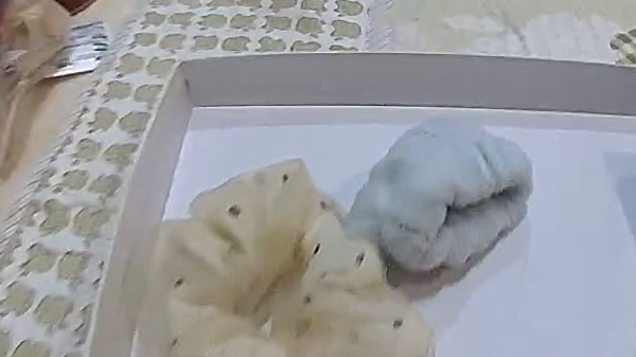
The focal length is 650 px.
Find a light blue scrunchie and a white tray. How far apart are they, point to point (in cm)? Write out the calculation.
Light blue scrunchie: pixel (441, 204), depth ≈ 25.2 cm
White tray: pixel (441, 70), depth ≈ 33.6 cm
Offset across the image ≈ 7.8 cm
Depth offset = 33.6 − 25.2 = 8.4 cm
Distance = √(offset across the image² + depth offset²) = √(7.8² + 8.4²) = 11.5 cm
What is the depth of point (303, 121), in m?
0.346
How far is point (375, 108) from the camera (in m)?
0.351
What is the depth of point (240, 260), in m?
0.252
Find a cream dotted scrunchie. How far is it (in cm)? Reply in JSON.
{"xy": [283, 310], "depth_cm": 24.7}
